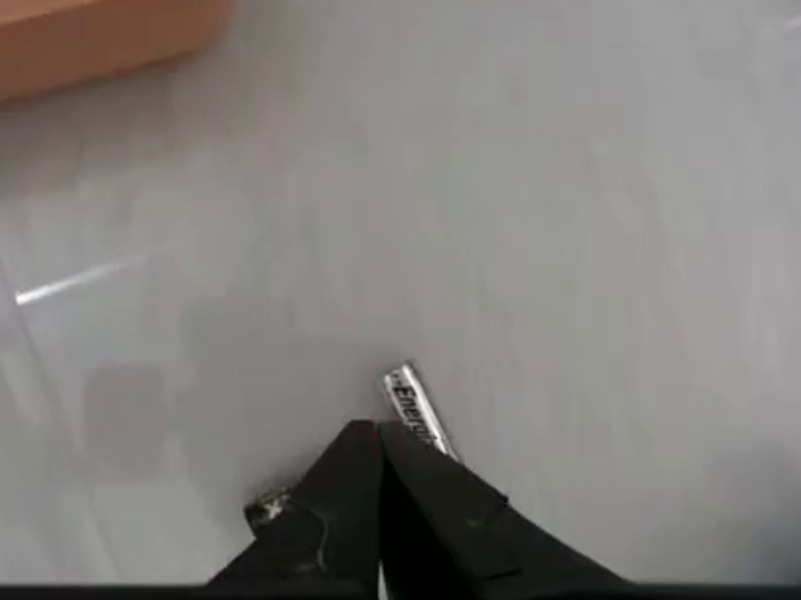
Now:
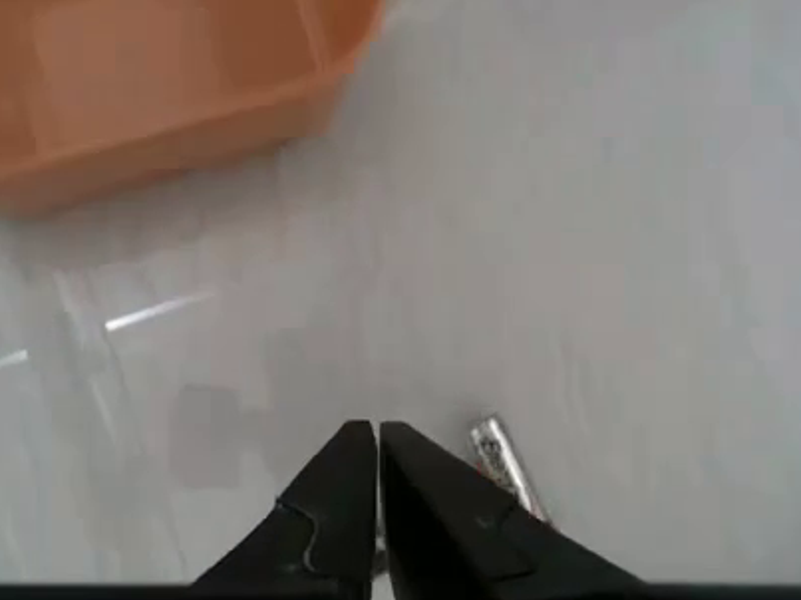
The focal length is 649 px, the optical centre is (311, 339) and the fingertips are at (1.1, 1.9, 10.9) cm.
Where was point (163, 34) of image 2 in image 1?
out of view
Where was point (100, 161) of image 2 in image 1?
out of view
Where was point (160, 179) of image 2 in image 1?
[33, 104]
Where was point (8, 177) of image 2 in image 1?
out of view
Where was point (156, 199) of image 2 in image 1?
[29, 129]
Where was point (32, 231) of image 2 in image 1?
out of view
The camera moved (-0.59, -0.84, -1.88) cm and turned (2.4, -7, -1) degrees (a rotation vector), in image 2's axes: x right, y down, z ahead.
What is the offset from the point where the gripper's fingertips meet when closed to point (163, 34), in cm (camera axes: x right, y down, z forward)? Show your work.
Same point in image 1: out of view, so can't triangulate
Depth by eye ≈ 22.1 cm
Right of the camera = (x − centre x) × depth ÷ focal length = (163 − 311) × 22.1 ÷ 649 = -5.0 cm
Down from the camera = (y − centre y) × depth ÷ focal length = (34 − 339) × 22.1 ÷ 649 = -10.4 cm
Offset = (right, down, depth) − fingertips = (-5.0, -10.4, 22.1) − (1.1, 1.9, 10.9) = (-6.1, -12.3, 11.2) cm
Would closing now pinch that exact spot? no
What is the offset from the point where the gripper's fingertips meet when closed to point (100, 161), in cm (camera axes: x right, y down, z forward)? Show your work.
Same point in image 1: out of view, so can't triangulate
Depth by eye ≈ 17.6 cm
Right of the camera = (x − centre x) × depth ÷ focal length = (100 − 311) × 17.6 ÷ 649 = -5.7 cm
Down from the camera = (y − centre y) × depth ÷ focal length = (161 − 339) × 17.6 ÷ 649 = -4.8 cm
Offset = (right, down, depth) − fingertips = (-5.7, -4.8, 17.6) − (1.1, 1.9, 10.9) = (-6.8, -6.7, 6.7) cm
Would closing now pinch that exact spot? no
